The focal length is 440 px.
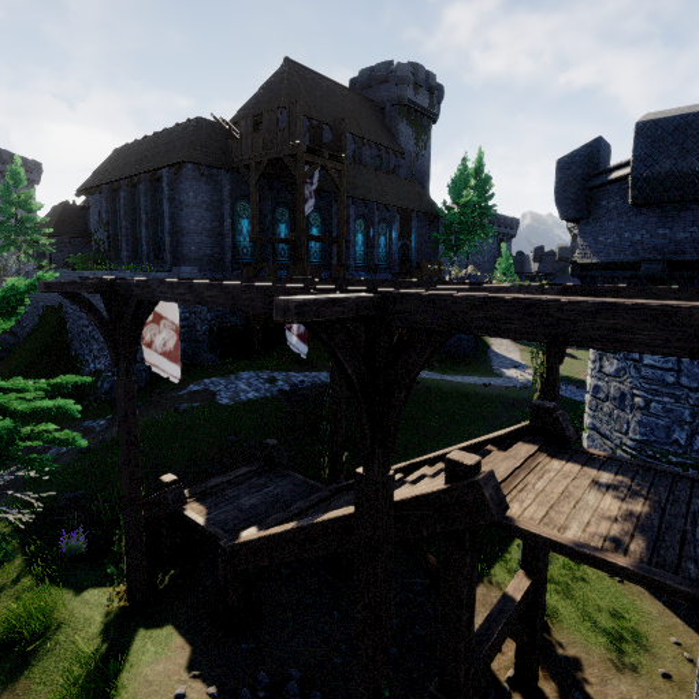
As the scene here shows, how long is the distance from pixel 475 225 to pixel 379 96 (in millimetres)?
16399

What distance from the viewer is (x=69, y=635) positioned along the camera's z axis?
874 centimetres

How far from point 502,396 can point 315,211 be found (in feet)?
60.3

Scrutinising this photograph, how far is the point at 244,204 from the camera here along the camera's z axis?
27.5 m

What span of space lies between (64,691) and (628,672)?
10.4m

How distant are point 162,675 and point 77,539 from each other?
5121mm

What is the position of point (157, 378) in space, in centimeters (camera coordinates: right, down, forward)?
(-937, 132, 2262)

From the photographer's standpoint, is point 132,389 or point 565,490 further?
point 132,389

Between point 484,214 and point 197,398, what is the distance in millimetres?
36137

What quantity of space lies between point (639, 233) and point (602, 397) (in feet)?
16.2

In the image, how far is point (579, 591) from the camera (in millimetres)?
11160

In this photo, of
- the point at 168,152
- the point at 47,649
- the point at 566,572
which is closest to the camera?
the point at 47,649

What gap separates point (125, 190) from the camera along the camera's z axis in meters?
29.7

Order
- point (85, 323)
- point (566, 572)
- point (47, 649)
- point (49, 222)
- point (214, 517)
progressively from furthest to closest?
point (49, 222)
point (85, 323)
point (566, 572)
point (214, 517)
point (47, 649)

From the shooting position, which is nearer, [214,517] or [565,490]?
[565,490]

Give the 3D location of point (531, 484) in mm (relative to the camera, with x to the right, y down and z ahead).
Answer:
(2550, 1865, 6017)

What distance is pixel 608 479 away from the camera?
20.1ft

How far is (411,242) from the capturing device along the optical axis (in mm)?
40715

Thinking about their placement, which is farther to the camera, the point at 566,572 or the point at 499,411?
the point at 499,411

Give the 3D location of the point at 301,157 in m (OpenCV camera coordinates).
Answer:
(-2.29, -9.48, 21.28)

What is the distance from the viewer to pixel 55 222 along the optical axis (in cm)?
4126

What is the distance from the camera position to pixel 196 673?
7913 mm

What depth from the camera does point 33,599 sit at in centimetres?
940
